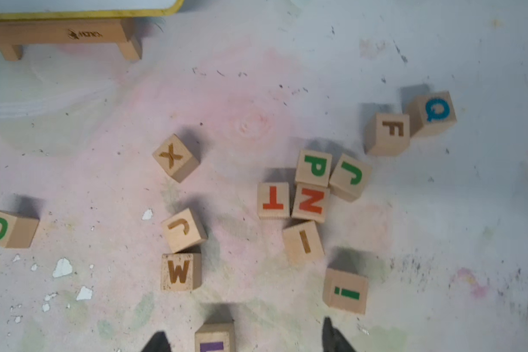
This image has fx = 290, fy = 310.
[request] How far in front of the tool tip does the light-wood letter block @ (431, 110) sit along the gripper's axis, ignoring sideways offset?
1: 5 inches 2: 8 inches 3: 3 inches
[reply] 2: 8 inches
[request] find the forward offset of the small light-wood letter cube @ (184, 232) from the fingertips along the tool axis
1: 6 inches 2: 4 inches
[reply] 1: 6 inches
[request] To get my fingers lined up with the light-wood letter block @ (431, 110), which way and how far do I move sideways?
1: right by 7 inches 2: left by 7 inches
[reply] 1: right by 7 inches
